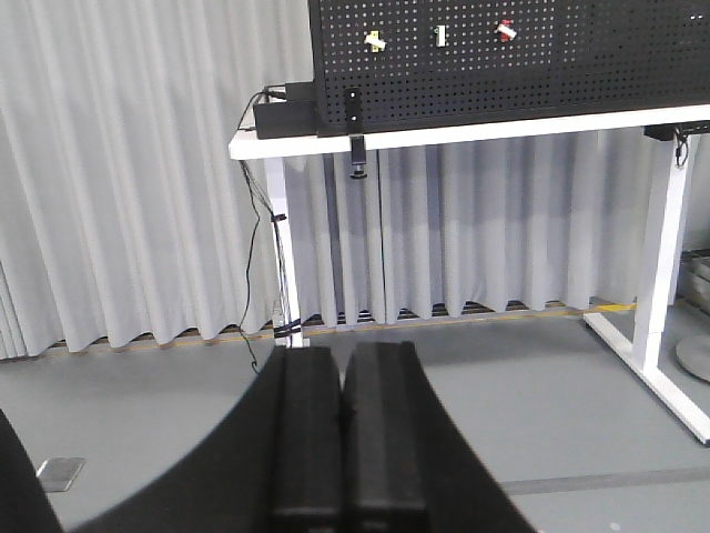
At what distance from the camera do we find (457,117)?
1100 millimetres

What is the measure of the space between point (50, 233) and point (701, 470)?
2.00 m

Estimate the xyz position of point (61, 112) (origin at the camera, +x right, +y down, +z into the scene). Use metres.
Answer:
(-0.876, -0.408, 1.722)

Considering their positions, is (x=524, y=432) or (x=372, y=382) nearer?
(x=372, y=382)

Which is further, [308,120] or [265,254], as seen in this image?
[265,254]

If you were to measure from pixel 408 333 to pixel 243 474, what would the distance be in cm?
192.7

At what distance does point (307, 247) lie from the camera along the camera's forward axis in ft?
6.35

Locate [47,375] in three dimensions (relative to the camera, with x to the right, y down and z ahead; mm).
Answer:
(-1005, 454, 1880)

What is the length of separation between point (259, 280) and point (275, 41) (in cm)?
82.7

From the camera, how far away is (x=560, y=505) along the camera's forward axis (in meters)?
1.23

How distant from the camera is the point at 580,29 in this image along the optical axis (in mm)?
1056

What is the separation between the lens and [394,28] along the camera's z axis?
1.03 m

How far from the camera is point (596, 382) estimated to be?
1.65 meters

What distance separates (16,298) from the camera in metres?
1.87

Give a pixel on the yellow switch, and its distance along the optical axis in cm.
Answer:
(374, 42), 102.4 cm

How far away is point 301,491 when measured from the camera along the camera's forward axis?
7.6cm

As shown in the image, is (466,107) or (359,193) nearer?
(466,107)

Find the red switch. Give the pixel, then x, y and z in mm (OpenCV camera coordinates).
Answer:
[506,32], at (310, -395, 1031)

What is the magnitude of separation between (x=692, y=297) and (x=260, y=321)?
1.59 metres
